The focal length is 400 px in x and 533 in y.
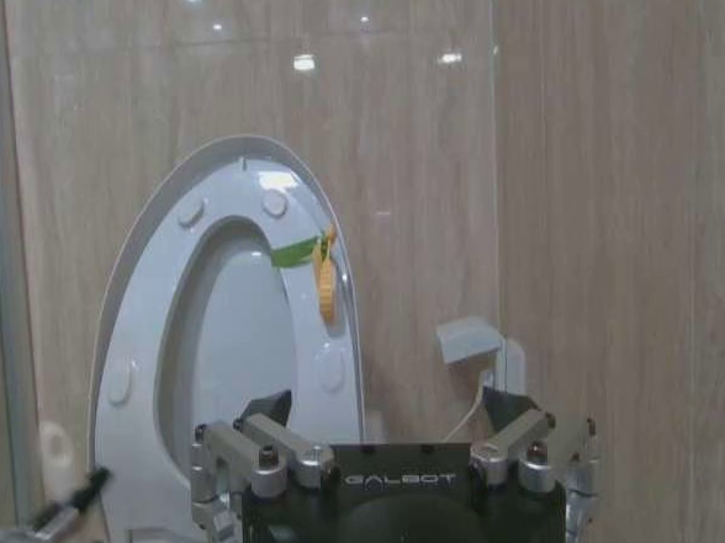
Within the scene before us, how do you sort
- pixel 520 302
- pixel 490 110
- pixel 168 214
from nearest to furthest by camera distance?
pixel 168 214 → pixel 520 302 → pixel 490 110

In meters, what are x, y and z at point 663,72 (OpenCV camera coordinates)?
(0.262, -0.130, 0.341)

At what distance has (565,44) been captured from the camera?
1.713 ft

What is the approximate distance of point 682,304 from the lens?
0.321 m

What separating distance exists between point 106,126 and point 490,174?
868 millimetres

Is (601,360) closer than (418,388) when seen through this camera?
Yes

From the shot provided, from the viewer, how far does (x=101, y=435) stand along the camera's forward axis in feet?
1.842

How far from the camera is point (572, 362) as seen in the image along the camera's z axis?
0.511 metres

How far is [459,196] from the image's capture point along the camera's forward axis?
877 mm

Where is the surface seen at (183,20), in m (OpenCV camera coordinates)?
(-0.400, -0.421, 0.910)

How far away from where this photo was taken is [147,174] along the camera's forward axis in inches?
36.37

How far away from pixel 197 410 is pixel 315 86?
56.6 cm

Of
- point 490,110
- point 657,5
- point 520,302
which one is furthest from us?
point 490,110

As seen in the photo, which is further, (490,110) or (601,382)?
(490,110)

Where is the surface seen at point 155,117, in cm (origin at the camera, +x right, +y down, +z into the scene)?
(-46.7, -26.2, 92.3)

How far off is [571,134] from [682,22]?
18.5 cm

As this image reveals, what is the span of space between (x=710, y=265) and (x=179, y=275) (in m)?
0.630

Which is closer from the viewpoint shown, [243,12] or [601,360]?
[601,360]

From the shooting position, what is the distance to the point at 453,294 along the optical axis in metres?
0.880

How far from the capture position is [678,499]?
328mm

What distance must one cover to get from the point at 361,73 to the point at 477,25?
262mm

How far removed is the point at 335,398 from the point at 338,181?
465 millimetres

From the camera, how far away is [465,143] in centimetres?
87.3
